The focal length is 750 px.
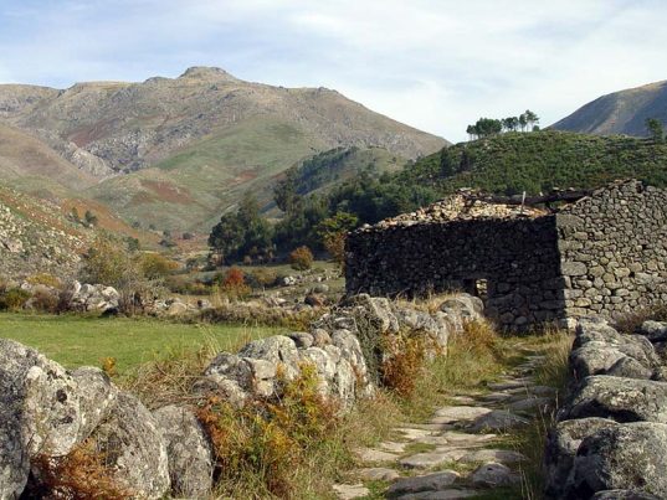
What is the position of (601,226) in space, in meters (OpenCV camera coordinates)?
(6.46, -0.57, 18.71)

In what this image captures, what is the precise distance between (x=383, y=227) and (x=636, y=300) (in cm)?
684

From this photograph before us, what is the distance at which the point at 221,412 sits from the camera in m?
5.67

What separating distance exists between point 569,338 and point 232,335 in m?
6.64

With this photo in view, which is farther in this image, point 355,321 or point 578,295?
point 578,295

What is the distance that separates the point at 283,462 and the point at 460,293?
537 inches

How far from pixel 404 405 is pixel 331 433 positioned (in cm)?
272

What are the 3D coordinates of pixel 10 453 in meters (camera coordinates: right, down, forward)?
(-1.59, 1.00, 3.58)

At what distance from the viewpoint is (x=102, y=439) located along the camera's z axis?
14.0 ft

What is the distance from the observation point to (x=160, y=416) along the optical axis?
5228 millimetres

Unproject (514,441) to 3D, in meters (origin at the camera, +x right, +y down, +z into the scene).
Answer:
(1.78, 1.89, 7.57)

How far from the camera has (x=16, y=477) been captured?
3.61 m

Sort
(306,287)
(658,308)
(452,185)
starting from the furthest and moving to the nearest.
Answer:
(452,185)
(306,287)
(658,308)

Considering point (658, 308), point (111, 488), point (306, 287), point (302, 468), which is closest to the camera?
point (111, 488)

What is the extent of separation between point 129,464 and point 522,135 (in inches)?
2348

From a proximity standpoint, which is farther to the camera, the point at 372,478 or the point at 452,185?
the point at 452,185

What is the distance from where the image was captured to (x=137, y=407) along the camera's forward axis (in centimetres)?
471

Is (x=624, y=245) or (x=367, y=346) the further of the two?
(x=624, y=245)

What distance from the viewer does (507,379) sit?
12.5 m

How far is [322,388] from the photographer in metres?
7.25

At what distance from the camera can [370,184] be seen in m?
63.0

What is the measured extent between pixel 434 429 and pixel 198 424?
4.00 metres

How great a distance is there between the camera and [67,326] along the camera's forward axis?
60.0 ft
